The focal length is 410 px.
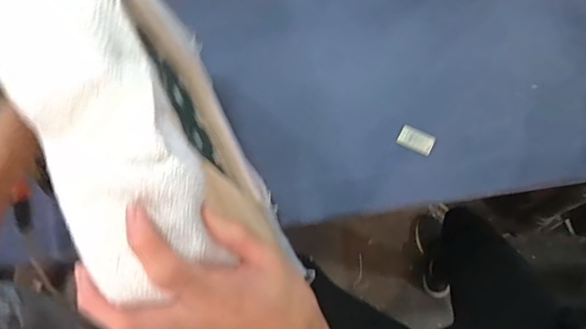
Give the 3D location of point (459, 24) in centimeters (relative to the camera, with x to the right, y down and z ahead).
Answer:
(34.7, -29.2, 85.1)

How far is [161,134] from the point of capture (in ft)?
0.891

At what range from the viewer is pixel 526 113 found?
0.759 meters

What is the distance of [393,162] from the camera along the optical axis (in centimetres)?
73.3

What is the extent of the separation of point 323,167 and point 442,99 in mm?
273

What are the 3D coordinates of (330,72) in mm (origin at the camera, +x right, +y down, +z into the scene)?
(74, -182, 814)

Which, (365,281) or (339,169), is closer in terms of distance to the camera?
(339,169)

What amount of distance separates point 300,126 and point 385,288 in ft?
2.957

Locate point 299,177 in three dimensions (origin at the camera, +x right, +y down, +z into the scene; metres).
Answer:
(0.013, 0.024, 0.739)

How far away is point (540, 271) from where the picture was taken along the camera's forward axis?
1.337 metres

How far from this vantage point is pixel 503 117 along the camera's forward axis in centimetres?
76.2

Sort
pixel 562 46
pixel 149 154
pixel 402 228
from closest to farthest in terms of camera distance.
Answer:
1. pixel 149 154
2. pixel 562 46
3. pixel 402 228

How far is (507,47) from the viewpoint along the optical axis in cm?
81.1

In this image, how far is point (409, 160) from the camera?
73.3 cm

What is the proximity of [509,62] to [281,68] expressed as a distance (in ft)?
1.459

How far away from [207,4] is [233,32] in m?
0.089

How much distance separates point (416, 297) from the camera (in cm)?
139.2

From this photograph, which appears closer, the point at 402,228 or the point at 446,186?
the point at 446,186

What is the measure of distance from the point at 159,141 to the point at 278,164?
479 millimetres

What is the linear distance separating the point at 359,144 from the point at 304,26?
323 mm

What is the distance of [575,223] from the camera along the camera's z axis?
1.347 meters

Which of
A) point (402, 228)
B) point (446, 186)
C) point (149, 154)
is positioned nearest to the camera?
point (149, 154)

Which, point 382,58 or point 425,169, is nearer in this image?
point 425,169
